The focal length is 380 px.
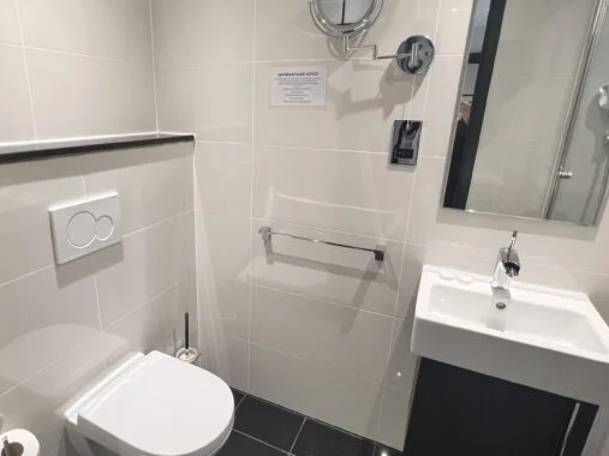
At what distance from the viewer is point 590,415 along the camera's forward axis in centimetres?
117

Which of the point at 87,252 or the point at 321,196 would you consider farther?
the point at 321,196

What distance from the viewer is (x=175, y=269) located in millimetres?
1643

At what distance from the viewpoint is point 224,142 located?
1.55 meters

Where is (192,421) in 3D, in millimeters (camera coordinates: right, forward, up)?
(-356, 1179, -606)

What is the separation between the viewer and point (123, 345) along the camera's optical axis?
1.39 meters

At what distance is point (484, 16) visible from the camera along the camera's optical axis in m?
1.20

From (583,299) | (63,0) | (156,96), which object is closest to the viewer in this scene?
(63,0)

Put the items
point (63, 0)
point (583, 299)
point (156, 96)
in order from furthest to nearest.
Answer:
point (156, 96) > point (583, 299) > point (63, 0)

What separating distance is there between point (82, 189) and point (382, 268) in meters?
1.08

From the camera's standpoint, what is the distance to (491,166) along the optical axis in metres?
1.32

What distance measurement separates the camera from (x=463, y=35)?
1.22 m

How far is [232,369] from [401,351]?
0.85 meters

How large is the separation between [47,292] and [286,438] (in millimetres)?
1224

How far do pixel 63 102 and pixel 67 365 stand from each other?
0.87 m

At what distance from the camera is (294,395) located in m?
1.85

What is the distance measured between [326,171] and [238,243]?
52 cm

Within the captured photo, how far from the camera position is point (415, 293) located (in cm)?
150

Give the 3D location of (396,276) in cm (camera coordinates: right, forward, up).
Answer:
(33, 150, -18)

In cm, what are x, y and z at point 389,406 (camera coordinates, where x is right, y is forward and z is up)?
(34, 169, -75)

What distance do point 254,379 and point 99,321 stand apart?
2.98 feet

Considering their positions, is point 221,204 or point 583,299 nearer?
point 583,299

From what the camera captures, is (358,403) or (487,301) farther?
(358,403)
